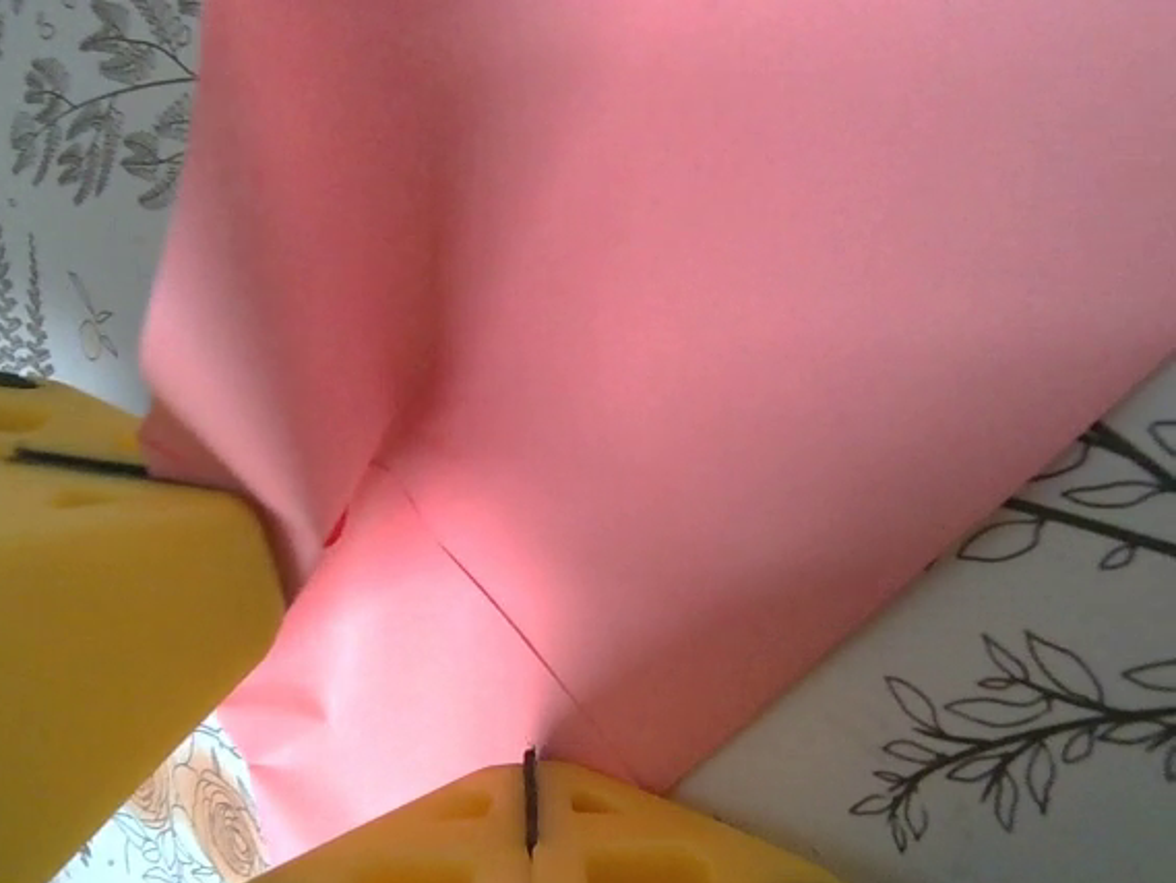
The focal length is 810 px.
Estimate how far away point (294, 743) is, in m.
0.125
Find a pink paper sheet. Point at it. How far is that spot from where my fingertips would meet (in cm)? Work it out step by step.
Where the fingertips would meet: at (531, 803), depth ≈ 9.3 cm
Pink paper sheet: at (660, 319), depth ≈ 7.2 cm
Forward = object depth - fingertip depth = 7.2 - 9.3 = -2.1 cm
Right of the fingertips ≈ 1.1 cm
Down from the fingertips ≈ -5.1 cm
Total distance = √(forward² + right² + down²) = √((-2.1)² + 1.1² + (-5.1)²) = 5.6 cm
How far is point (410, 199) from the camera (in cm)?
8.0
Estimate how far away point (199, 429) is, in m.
0.070
